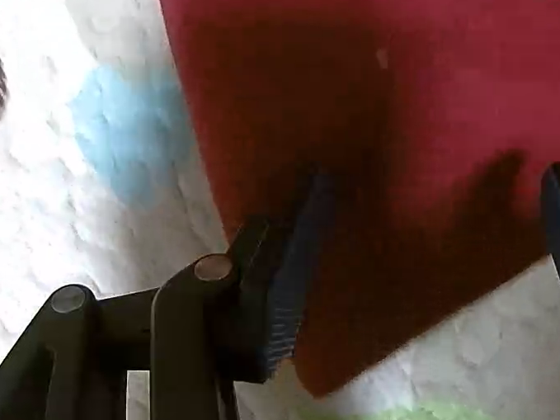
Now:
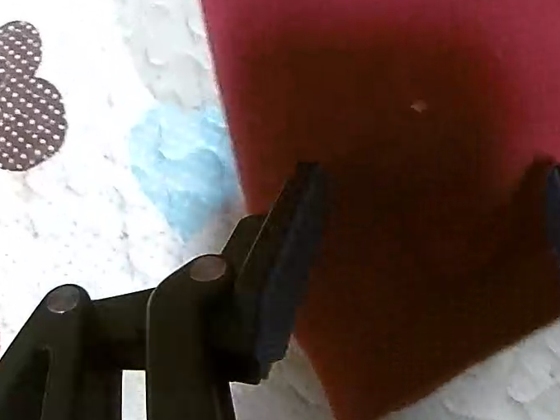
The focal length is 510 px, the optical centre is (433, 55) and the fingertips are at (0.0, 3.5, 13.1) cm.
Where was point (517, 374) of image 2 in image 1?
[469, 337]
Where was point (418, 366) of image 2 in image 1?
[380, 334]
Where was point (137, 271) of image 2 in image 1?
[83, 242]
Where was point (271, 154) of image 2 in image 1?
[225, 122]
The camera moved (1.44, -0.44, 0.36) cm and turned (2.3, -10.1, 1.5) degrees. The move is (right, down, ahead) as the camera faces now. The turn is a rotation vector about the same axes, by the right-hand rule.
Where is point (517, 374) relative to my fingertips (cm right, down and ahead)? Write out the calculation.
Match in image 1: (469, 337)
Lens distortion: too large to triangulate
Estimated depth ≈ 15.5 cm
Right of the camera ≈ 3.0 cm
Down from the camera ≈ 11.4 cm
Offset = (right, down, depth) - fingertips = (3.0, 11.4, 15.5) - (0.0, 3.5, 13.1) = (3.0, 7.9, 2.4) cm
Would the fingertips close on that exact spot? no
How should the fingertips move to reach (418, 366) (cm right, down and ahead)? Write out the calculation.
Match in image 1: (380, 334)
Lens distortion: large, but it has little effect on this depth
Without the rotation = (380, 334) rotated by (-2.3, 10.1, -1.5) degrees = (478, 361)
Disparity in x = 478 - 418 = 60 px
Pixels from centre = 478 - 433 = 45 px
Depth = (focal length * move right - pixels from centre * move ahead) / disparity = (510 * 1.44 - 45 * 0.36) / 60 = (734.4 - 16.2) / 60 = 718.2 / 60 = 12.0 cm
Right of the camera ≈ -0.4 cm
Down from the camera ≈ 8.5 cm
Offset = (right, down, depth) - fingertips = (-0.4, 8.5, 12.0) - (0.0, 3.5, 13.1) = (-0.4, 5.0, -1.1) cm
Would the fingertips close on that exact spot? no
